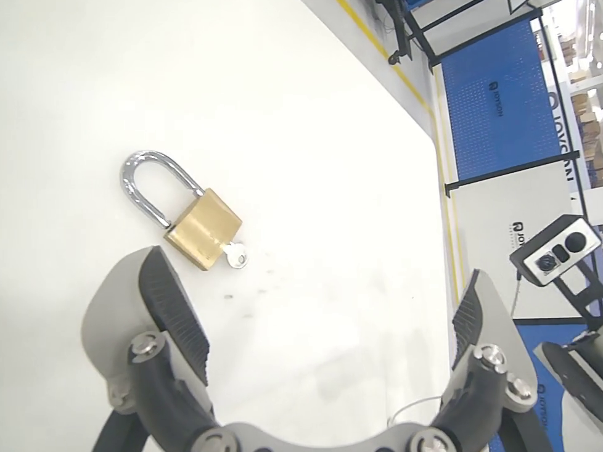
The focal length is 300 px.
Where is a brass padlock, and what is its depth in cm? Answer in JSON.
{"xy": [203, 232], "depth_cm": 19.4}
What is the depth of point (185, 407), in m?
0.06
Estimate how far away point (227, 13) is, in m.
0.23
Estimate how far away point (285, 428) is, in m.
0.25
